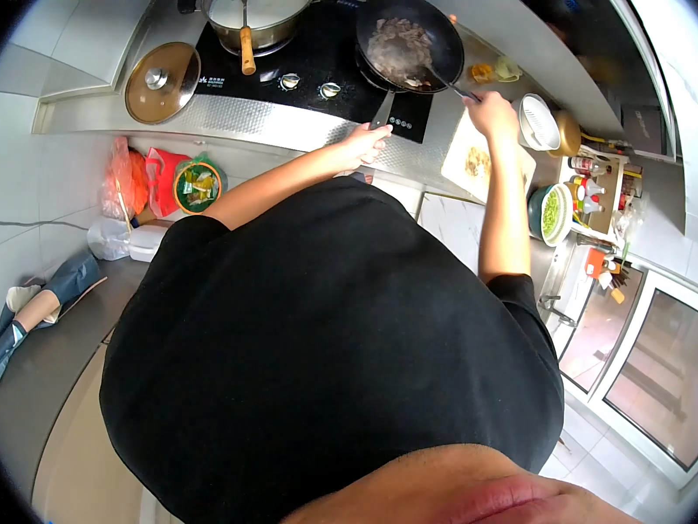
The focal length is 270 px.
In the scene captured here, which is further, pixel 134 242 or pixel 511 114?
pixel 134 242

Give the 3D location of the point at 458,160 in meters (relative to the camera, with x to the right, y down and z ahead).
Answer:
(0.347, -0.322, 0.761)

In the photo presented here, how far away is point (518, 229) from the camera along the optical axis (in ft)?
1.20

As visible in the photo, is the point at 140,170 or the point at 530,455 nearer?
the point at 530,455

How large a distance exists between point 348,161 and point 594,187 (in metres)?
1.20

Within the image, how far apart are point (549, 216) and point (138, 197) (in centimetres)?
184.7

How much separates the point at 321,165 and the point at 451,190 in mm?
528

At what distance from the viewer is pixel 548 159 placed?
848 mm

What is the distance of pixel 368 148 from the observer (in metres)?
0.50

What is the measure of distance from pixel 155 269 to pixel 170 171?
3.193 feet

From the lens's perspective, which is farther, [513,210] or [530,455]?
[513,210]

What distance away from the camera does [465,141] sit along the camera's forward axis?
0.75m

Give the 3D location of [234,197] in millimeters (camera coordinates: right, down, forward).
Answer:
(-168, -93, 362)

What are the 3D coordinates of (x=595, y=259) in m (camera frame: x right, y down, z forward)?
(1.217, -0.003, 0.917)

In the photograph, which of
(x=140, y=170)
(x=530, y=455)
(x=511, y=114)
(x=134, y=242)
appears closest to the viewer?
(x=530, y=455)

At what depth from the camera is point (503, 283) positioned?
0.36 metres

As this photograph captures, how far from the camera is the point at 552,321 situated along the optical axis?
3.542ft

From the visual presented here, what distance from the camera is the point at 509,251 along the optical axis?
1.221 ft

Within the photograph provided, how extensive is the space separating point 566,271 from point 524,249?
1096 millimetres

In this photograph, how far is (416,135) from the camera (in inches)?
27.88

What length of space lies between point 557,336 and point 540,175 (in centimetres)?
84.9

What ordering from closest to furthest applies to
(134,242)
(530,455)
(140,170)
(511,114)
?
(530,455), (511,114), (140,170), (134,242)

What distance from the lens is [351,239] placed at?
30.6 centimetres
